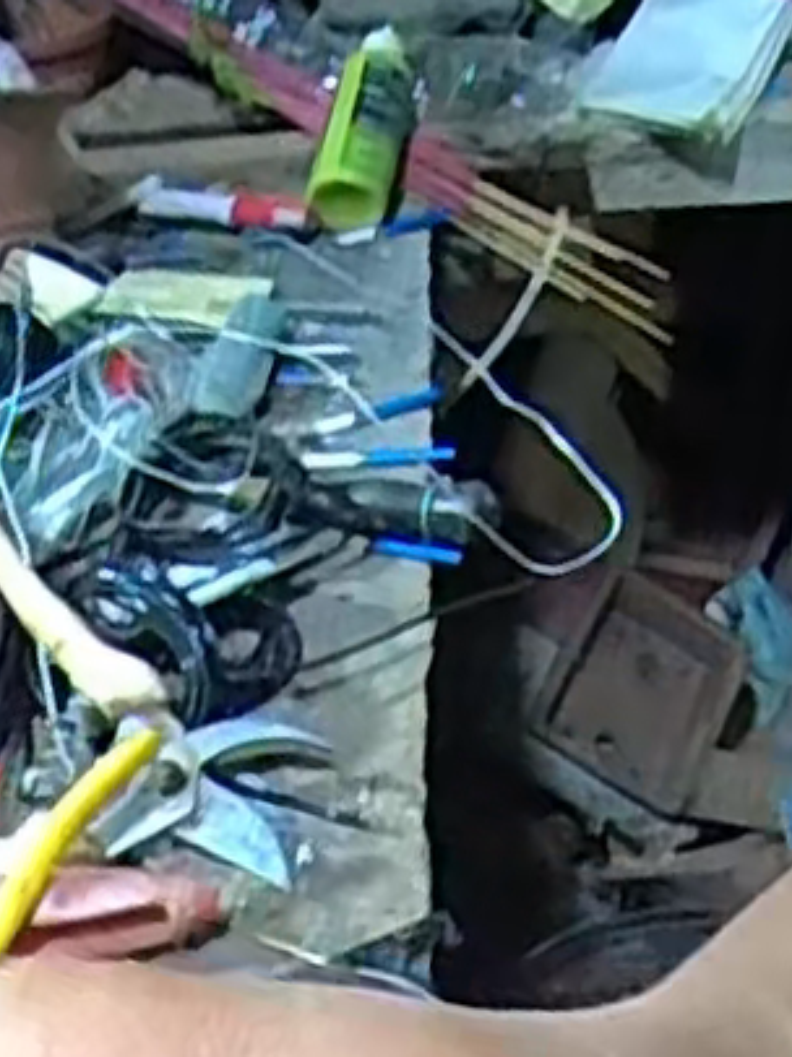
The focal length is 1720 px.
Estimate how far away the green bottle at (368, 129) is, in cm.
85.8
